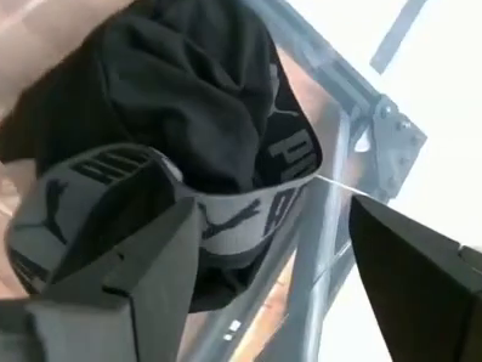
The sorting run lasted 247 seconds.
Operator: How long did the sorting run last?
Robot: It lasted 247 seconds.
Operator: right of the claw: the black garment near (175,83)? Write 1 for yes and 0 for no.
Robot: 0
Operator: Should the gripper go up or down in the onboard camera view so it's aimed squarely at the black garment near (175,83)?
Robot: up
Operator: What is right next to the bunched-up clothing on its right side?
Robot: A greyish, see-through edge or frame with a corner piece is next to it.
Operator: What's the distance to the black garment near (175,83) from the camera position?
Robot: 18.4 cm
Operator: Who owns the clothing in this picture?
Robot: The photo can't tell us who owns it.
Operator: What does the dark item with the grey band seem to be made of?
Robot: It seems to be made of soft, stretchy fabric.
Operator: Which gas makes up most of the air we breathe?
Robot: Nitrogen
